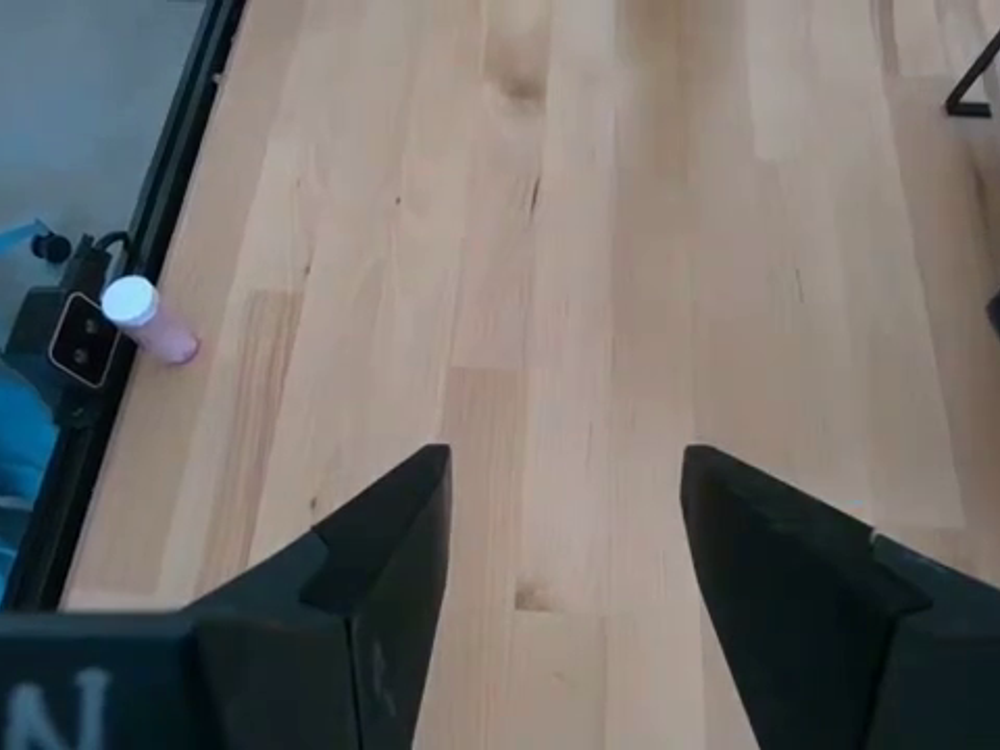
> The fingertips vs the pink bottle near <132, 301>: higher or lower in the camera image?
Lower
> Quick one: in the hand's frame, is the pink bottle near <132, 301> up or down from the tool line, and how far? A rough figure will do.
3 centimetres down
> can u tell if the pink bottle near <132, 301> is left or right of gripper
Left
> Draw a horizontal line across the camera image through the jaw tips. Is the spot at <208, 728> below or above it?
Below
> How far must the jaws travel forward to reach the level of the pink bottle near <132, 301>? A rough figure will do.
24 centimetres
